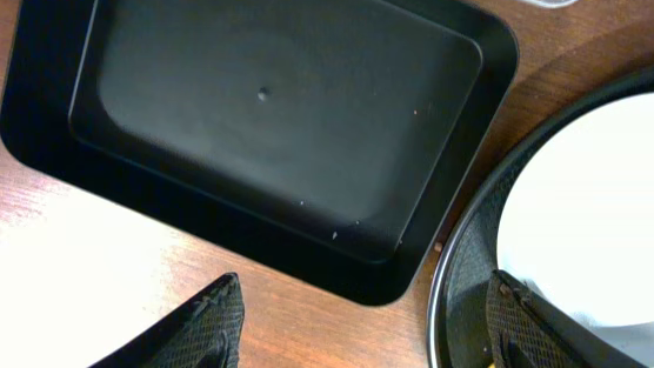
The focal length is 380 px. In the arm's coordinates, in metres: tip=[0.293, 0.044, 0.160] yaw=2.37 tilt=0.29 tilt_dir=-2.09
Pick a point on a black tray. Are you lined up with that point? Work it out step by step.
Black tray: pixel (268, 107)
Going straight down, the gripper lands at: (384, 163)
Offset right in the picture ≈ -0.079 m
Offset up in the picture ≈ 0.036 m
Picture right, in the arm's axes = (cos(yaw), sin(yaw)) = (cos(2.37), sin(2.37)) = (-0.717, 0.697)
Picture up, in the arm's axes = (-sin(yaw), cos(yaw)) = (-0.697, -0.717)
Move = offset right × picture right + offset up × picture up = -0.079 × (-0.717, 0.697) + 0.036 × (-0.697, -0.717) = (0.032, -0.081) m
New position = tip + move = (0.293, 0.044) + (0.032, -0.081) = (0.325, -0.037) m
Distance to move = √(0.032² + (-0.081)²) = 0.087 m
Lined up (within 0.02 m)? 0.087 ≥ 0.02, so no
